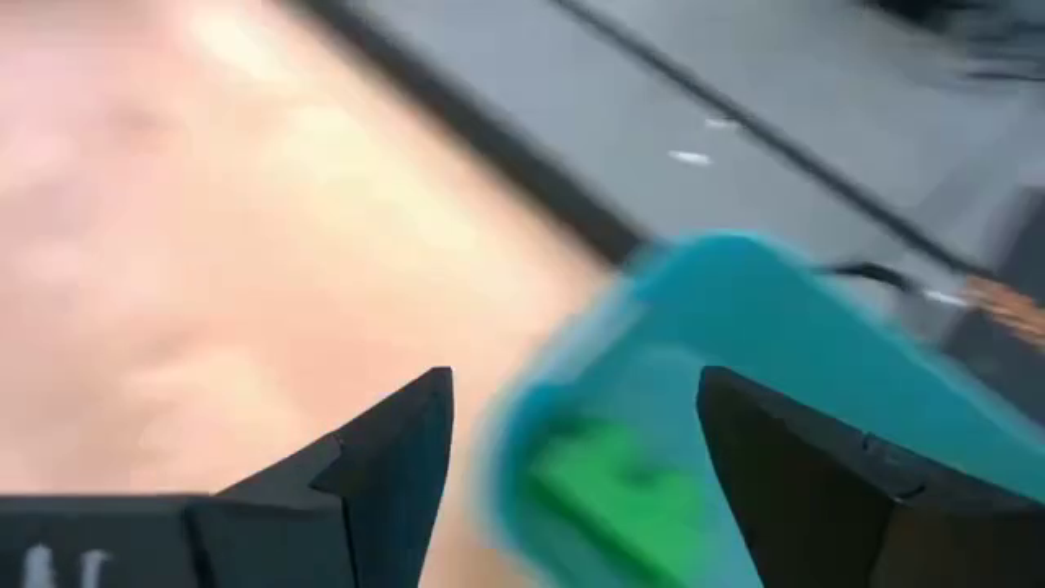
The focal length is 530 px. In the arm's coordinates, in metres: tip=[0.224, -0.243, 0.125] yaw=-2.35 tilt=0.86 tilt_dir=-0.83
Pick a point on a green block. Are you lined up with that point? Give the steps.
Green block: at (613, 481)
Going straight down, the gripper lands at: (532, 487)
Gap right in the image ~ 0.034 m
Gap up in the image ~ 0.003 m
Image right, in the arm's axes = (cos(yaw), sin(yaw)) = (cos(-2.35), sin(-2.35)) = (-0.703, -0.711)
Image up, in the arm's axes = (-sin(yaw), cos(yaw)) = (0.711, -0.703)
Move = gap right * image right + gap up * image up = 0.034 * (-0.703, -0.711) + 0.003 * (0.711, -0.703) = (-0.022, -0.026) m
New position = tip + move = (0.224, -0.243) + (-0.022, -0.026) = (0.202, -0.269) m
Distance to move = sqrt((-0.022)**2 + (-0.026)**2) = 0.034 m
Lined up (within 0.02 m)? 0.034 >= 0.02, so no
